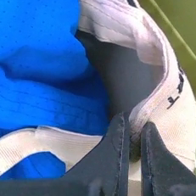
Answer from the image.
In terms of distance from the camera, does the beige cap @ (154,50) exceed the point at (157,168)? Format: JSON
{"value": true}
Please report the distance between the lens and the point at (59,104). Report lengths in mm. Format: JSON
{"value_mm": 168}
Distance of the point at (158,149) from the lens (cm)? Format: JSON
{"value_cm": 10.4}
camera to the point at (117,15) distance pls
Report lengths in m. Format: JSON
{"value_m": 0.149}
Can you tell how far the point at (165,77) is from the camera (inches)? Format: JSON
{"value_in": 5.2}
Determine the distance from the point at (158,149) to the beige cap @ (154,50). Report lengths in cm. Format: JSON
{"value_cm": 5.4}
